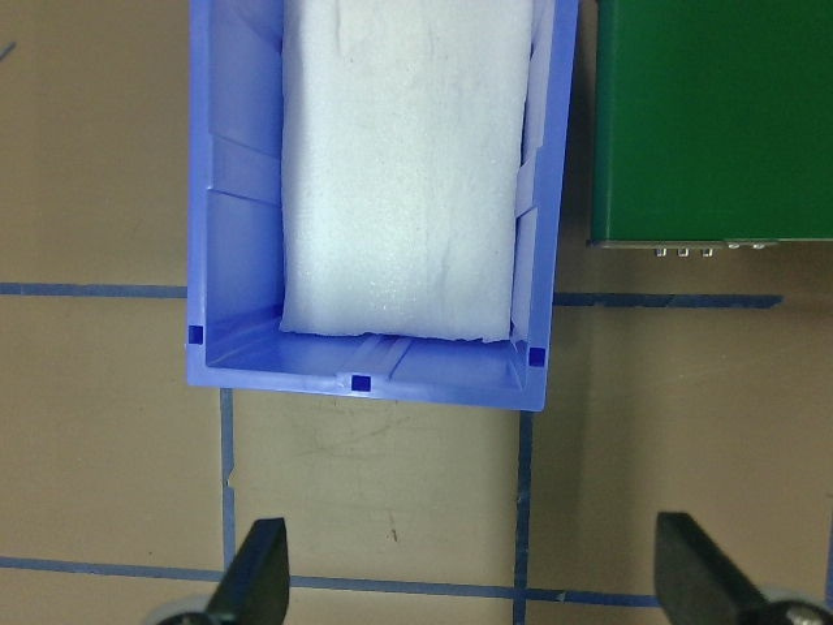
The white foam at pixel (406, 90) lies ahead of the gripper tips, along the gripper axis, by 27.9 cm.
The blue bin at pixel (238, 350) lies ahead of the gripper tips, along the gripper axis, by 21.8 cm.
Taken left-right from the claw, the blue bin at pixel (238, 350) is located 12.7 cm left.
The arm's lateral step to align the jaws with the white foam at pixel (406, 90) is 2.4 cm left.
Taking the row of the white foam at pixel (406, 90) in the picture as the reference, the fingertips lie below it.
